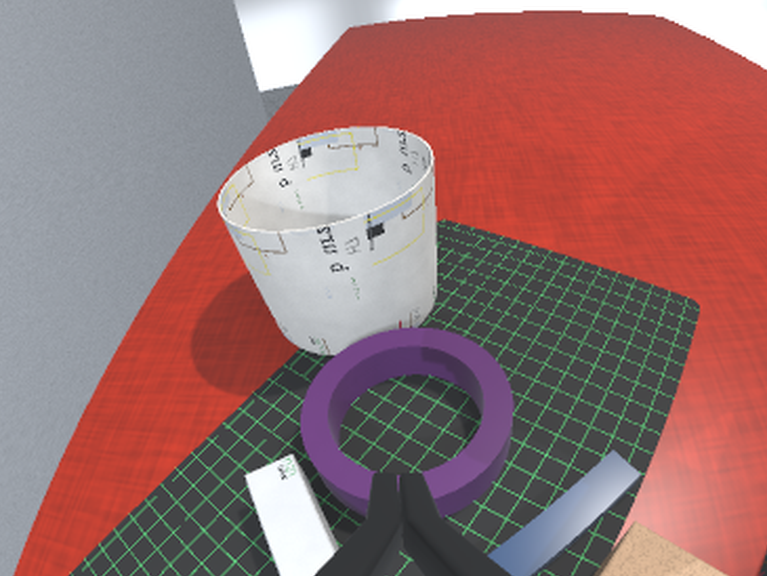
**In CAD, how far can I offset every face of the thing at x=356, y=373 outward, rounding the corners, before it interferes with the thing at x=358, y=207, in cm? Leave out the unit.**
1

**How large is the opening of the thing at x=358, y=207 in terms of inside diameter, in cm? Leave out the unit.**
12

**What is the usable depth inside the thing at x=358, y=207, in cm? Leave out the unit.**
9

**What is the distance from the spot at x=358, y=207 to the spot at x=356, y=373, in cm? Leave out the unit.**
15

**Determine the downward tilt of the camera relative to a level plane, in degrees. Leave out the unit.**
40

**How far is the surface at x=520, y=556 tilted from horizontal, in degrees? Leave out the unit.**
0

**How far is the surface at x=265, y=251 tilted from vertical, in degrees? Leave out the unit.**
4

